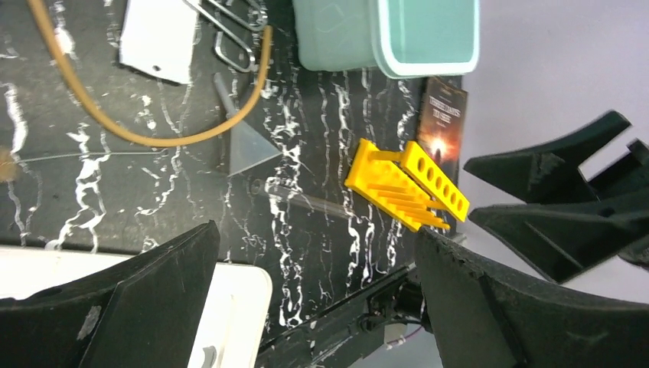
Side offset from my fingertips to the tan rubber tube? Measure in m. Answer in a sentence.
Relative to the jaws, the side-to-side position of the tan rubber tube is 0.073 m left.
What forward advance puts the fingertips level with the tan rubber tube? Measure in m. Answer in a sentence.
Counting only the direction the gripper points, the tan rubber tube is ahead of the jaw tips by 0.194 m.
